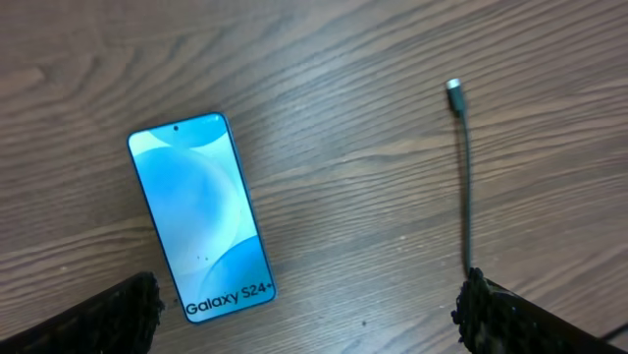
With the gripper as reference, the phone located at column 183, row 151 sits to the left.
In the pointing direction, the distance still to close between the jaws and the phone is 15 cm.
